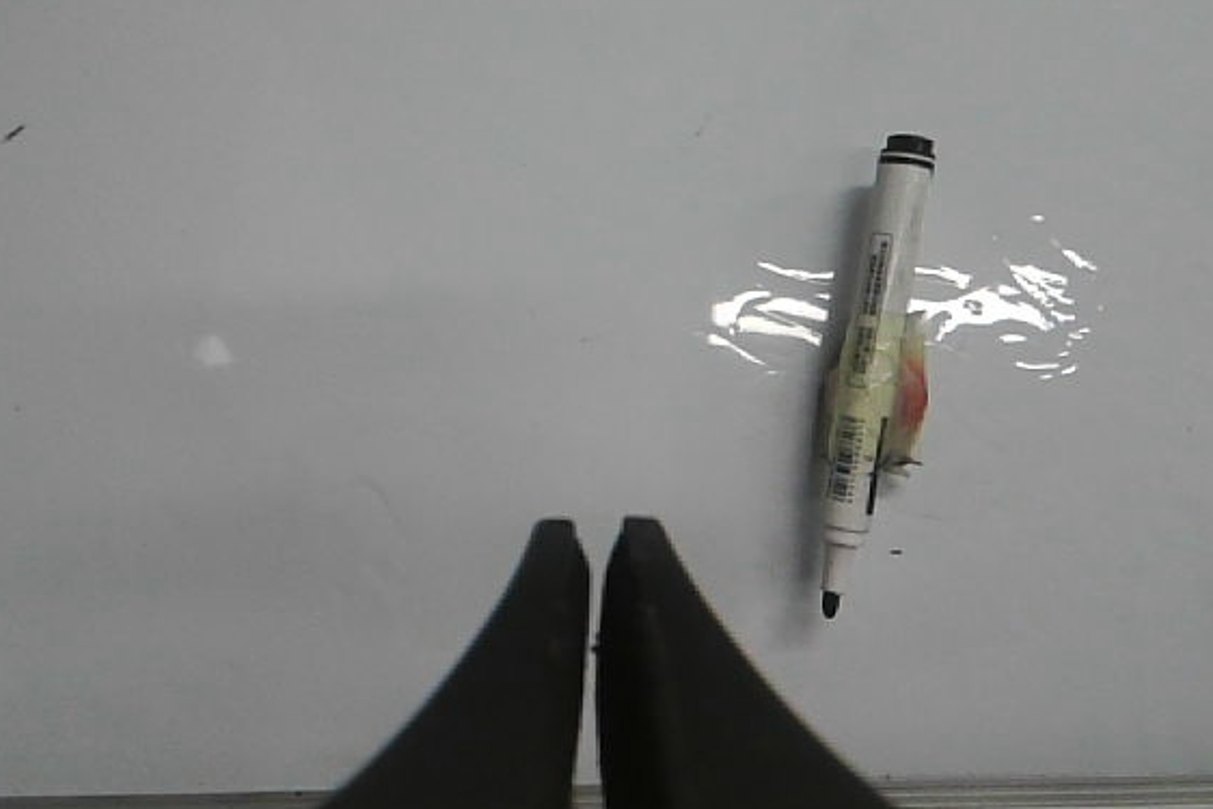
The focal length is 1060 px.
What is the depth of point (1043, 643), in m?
0.318
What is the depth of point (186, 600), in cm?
31.9
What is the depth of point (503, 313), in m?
0.320
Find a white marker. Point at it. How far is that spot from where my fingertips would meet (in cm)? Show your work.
Where the fingertips would meet: at (593, 595), depth ~ 11.6 cm
White marker: at (870, 357), depth ~ 29.4 cm
Forward = object depth - fingertip depth = 29.4 - 11.6 = 17.8 cm
Right of the fingertips ~ 7.6 cm
Down from the fingertips ~ -1.5 cm
Distance = sqrt(forward**2 + right**2 + down**2) = sqrt(17.8**2 + 7.6**2 + (-1.5)**2) = 19.4 cm
